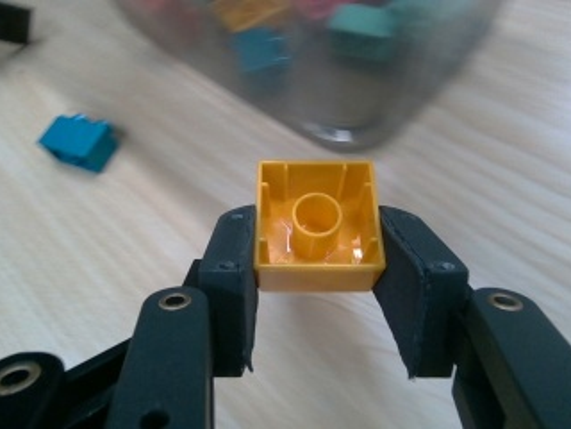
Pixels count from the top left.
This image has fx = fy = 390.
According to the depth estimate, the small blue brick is 18.7 centimeters from the camera.
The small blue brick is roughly 3.5 centimeters across.
